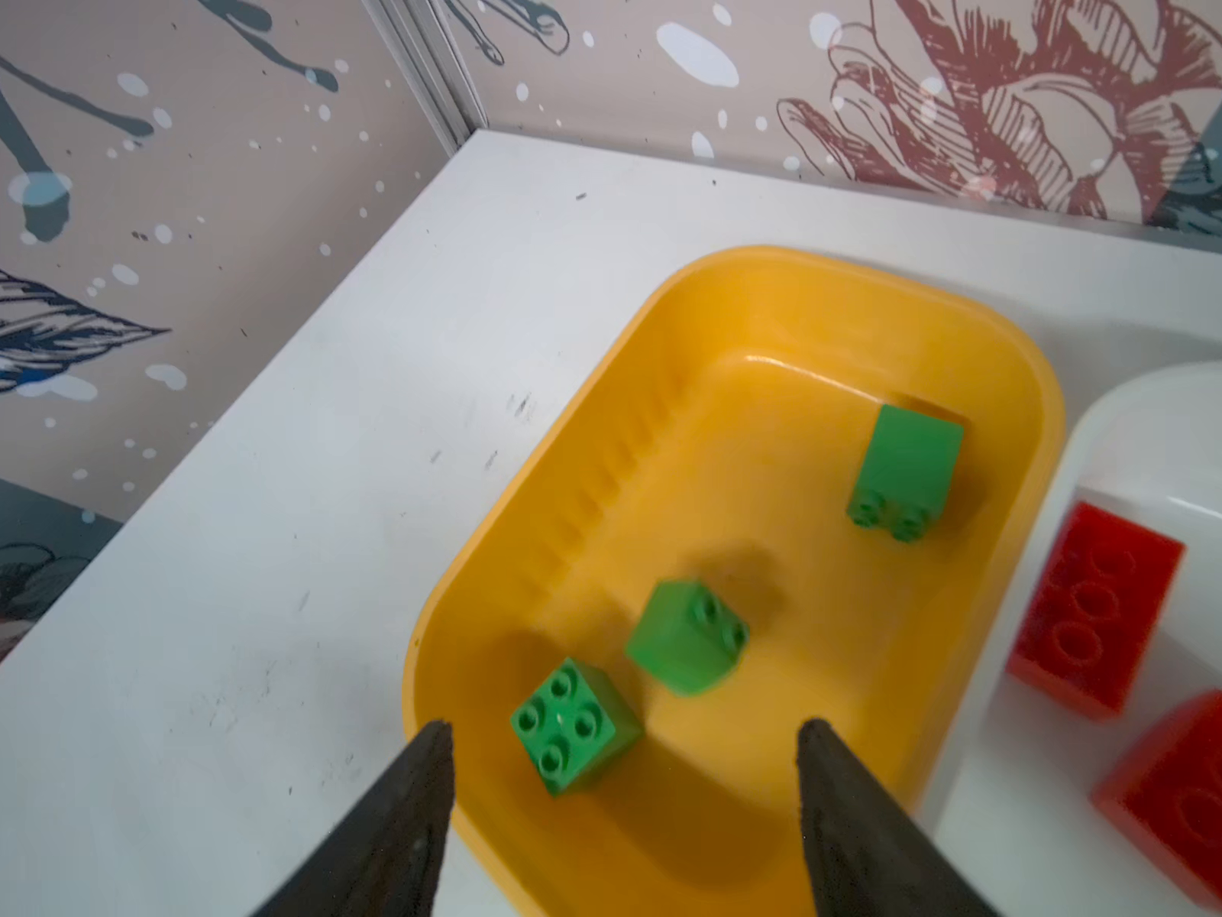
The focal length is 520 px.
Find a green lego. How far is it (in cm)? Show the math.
Pixel: (686, 644)
Edge pixels: (655, 677), (717, 597)
Span in pixels = √((717 − 655)² + (677 − 597)²) = 101 px
Physical span ≈ 3.7 cm
Distance from the camera = focal length × physical span ÷ span in pixels = 520 × 3.7 ÷ 101 = 19.0 cm
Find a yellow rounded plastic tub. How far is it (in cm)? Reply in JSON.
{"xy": [691, 472], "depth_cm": 26.5}
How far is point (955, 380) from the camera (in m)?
0.21
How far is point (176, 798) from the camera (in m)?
0.26
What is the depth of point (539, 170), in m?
0.43
